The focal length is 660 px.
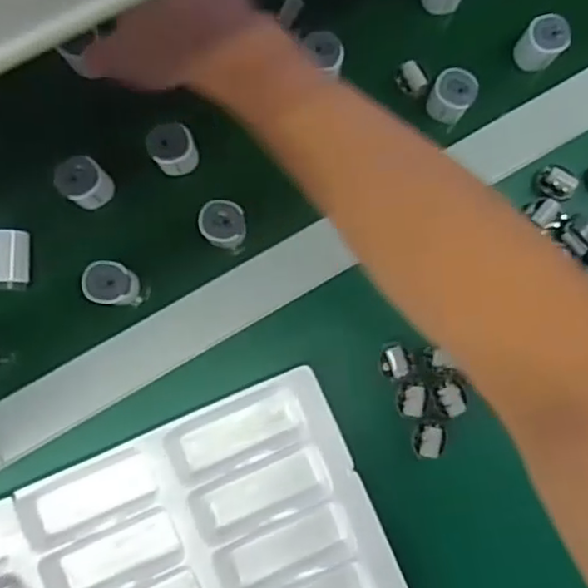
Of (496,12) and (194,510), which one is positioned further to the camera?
(496,12)

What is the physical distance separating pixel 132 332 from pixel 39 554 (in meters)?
0.161

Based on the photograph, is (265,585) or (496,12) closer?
(265,585)

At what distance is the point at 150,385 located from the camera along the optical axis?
0.496 metres

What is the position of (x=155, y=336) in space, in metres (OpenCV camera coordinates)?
(-0.102, 0.031, 0.495)

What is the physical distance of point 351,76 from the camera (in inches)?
21.42

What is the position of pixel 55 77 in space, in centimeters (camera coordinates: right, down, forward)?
(-16.9, -15.4, 48.3)

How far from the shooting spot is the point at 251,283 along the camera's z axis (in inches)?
19.45

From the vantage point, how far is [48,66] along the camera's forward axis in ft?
1.576

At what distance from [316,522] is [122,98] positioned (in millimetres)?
341

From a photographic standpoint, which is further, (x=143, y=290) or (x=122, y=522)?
(x=143, y=290)

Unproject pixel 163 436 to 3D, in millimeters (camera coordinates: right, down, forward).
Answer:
(-91, 99, 469)

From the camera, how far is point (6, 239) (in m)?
0.477

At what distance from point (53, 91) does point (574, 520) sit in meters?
0.432

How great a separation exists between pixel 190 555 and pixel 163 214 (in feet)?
0.819

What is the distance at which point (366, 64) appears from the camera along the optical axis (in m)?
0.540

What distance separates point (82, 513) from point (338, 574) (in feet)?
0.613

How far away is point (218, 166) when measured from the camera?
0.509m

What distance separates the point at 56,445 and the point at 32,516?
49 mm

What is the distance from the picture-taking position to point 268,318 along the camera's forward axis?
0.497 meters

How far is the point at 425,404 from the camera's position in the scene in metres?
0.472
